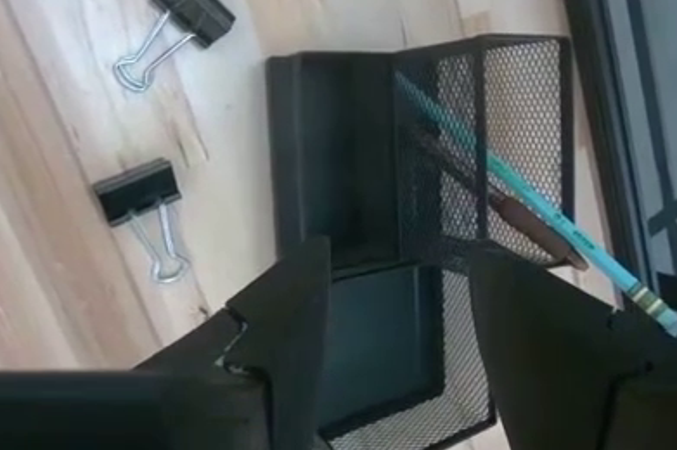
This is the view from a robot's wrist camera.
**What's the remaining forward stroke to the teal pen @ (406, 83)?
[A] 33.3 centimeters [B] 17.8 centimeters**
[B] 17.8 centimeters

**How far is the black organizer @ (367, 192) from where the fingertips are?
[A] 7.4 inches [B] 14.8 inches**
[A] 7.4 inches

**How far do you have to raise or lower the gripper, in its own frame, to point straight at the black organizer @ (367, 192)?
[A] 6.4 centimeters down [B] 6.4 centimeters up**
[A] 6.4 centimeters down

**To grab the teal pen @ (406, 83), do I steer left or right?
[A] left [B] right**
[B] right

